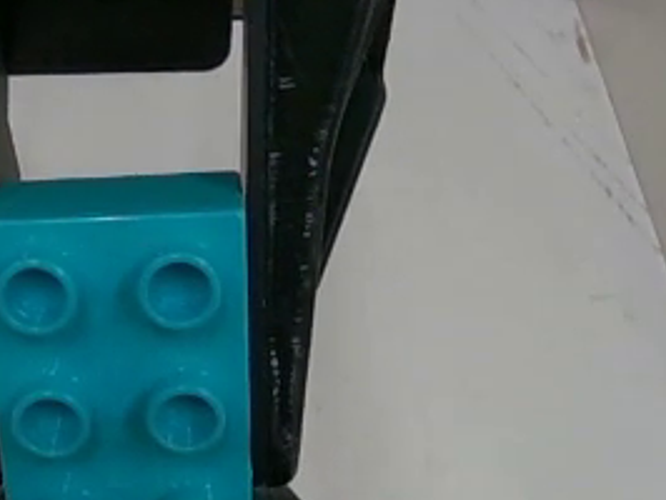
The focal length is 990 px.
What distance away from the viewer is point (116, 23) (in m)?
0.166

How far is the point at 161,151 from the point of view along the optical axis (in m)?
0.547

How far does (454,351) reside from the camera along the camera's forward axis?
55.8cm

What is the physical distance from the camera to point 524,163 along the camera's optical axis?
68.3cm

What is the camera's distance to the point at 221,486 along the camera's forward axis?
0.404 ft

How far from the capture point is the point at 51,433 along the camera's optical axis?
117 millimetres

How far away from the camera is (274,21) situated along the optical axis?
0.117m

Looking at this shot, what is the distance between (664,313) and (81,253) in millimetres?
595

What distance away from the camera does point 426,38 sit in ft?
2.357

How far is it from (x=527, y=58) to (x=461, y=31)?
2.08 inches

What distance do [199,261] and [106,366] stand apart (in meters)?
0.018

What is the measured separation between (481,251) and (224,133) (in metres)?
0.170

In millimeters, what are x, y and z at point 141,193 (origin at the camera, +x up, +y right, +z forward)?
(7, -23, 121)

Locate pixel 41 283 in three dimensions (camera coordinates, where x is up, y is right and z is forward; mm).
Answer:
(-4, -34, 113)

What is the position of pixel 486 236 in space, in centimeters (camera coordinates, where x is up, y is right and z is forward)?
(0.7, 9.1, 62.6)

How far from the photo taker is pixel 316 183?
4.77 inches

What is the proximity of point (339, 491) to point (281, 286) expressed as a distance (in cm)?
36.7
